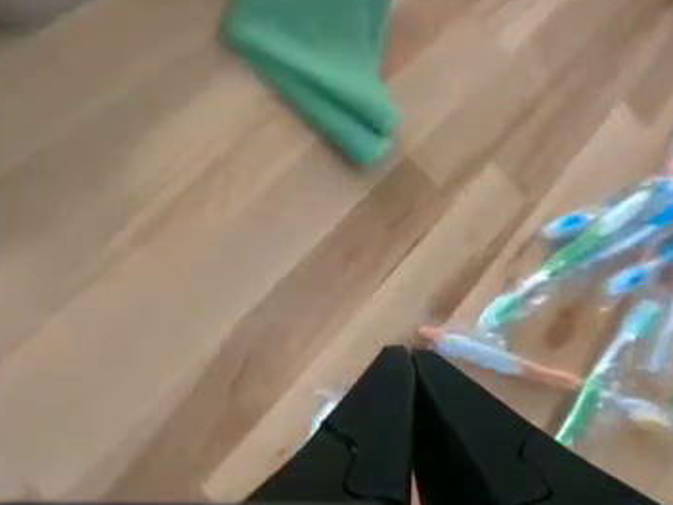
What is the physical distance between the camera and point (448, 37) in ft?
1.45

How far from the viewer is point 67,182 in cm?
31.6

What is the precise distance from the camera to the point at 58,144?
0.32 metres

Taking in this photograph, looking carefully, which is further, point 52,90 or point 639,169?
point 639,169

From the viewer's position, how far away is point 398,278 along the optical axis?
369mm

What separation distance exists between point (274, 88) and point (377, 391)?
0.32m

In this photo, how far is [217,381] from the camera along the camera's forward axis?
12.30 inches

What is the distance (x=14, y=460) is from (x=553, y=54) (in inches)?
17.50

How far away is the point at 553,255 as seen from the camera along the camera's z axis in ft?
1.37

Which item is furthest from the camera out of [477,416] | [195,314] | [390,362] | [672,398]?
[672,398]

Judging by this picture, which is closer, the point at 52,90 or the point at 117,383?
the point at 117,383

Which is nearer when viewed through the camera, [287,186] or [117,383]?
[117,383]

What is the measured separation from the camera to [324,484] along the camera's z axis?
6.0cm

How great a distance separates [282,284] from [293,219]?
3.9 centimetres

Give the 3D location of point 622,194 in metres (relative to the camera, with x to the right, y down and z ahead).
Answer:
(0.214, -0.043, 0.460)

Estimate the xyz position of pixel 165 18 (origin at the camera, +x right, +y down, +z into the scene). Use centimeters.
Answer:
(-9.9, -13.6, 36.5)

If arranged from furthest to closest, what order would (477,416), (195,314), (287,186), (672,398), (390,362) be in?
(672,398)
(287,186)
(195,314)
(390,362)
(477,416)

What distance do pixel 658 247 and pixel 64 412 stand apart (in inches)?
15.86

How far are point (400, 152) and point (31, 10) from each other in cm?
22.0

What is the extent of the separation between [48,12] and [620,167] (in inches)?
15.65

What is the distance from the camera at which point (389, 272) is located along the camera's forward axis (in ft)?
1.21

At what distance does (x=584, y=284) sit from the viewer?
0.42 meters

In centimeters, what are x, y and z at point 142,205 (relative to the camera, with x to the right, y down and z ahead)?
(-10.1, -2.4, 32.7)
